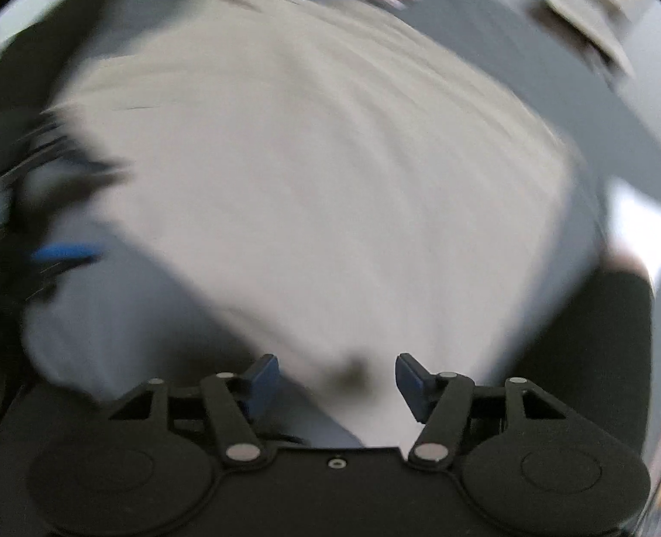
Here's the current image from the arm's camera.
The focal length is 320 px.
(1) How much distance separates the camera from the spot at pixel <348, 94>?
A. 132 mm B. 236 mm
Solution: B.
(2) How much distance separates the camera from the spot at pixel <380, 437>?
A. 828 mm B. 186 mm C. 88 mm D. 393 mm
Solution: B.
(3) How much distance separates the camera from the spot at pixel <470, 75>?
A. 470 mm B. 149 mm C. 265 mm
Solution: C.
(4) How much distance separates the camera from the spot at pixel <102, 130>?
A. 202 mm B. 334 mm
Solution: A.
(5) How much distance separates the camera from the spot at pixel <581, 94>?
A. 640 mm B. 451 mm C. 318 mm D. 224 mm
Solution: C.
